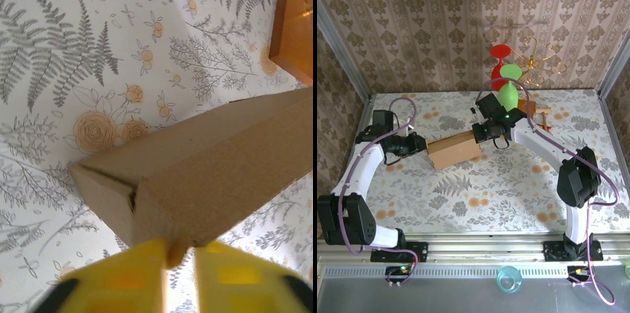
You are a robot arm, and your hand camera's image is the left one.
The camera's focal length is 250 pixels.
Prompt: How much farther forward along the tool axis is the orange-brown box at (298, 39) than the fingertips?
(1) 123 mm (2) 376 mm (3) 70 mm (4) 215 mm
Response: (2)

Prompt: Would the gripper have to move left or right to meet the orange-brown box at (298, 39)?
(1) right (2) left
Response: (1)

